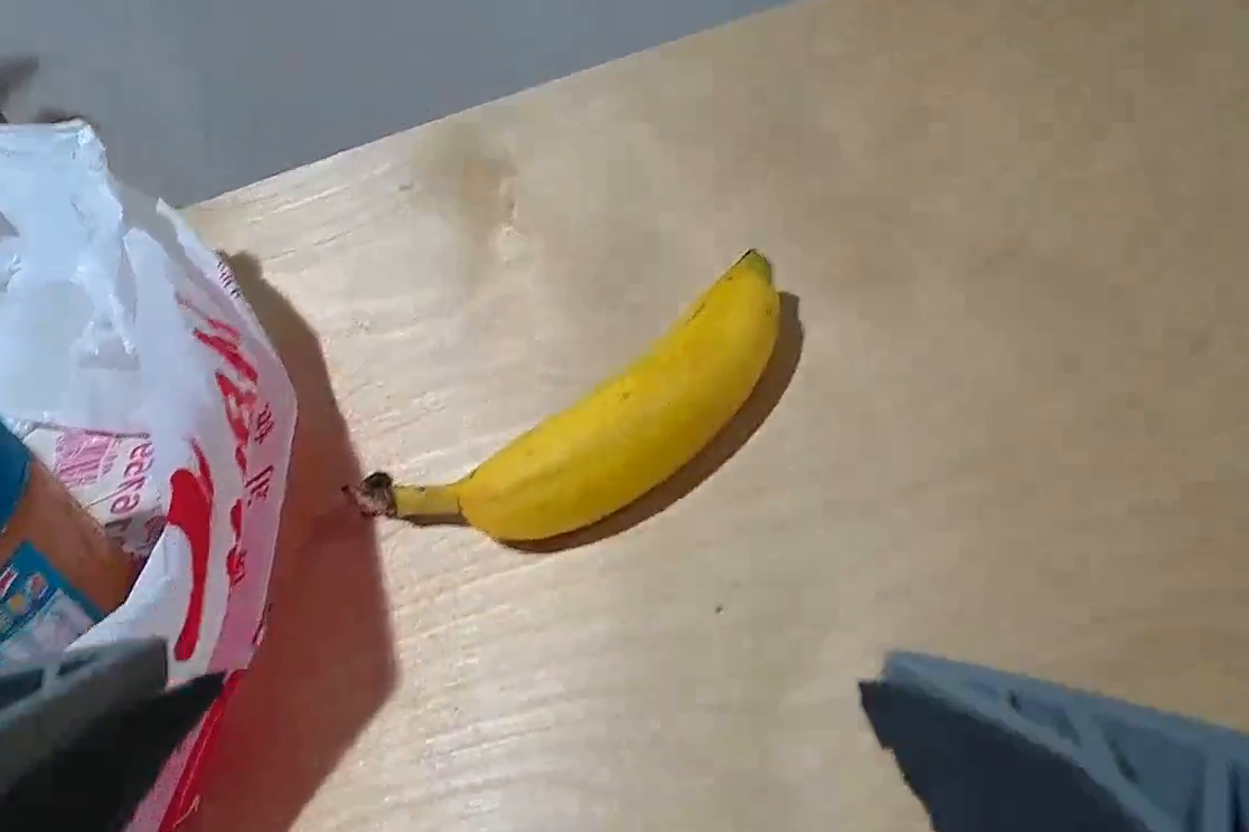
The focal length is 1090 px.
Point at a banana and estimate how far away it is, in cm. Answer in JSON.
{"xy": [649, 421], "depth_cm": 32.4}
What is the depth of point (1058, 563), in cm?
27.9
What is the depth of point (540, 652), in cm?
31.3
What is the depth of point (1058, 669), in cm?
25.9
